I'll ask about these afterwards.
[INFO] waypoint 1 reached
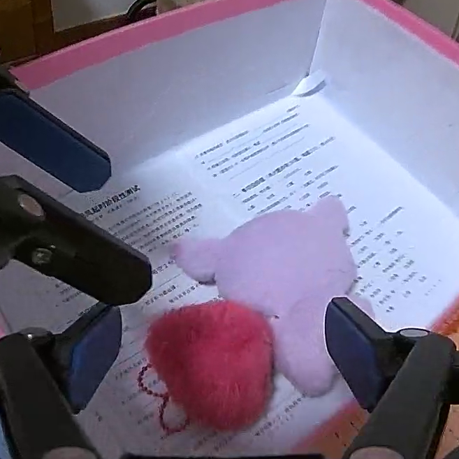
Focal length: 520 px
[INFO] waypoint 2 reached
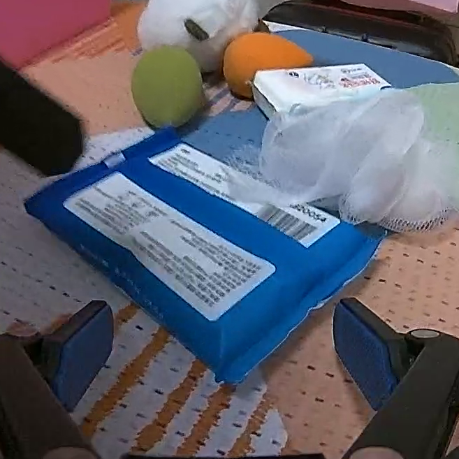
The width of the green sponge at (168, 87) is 40 mm.
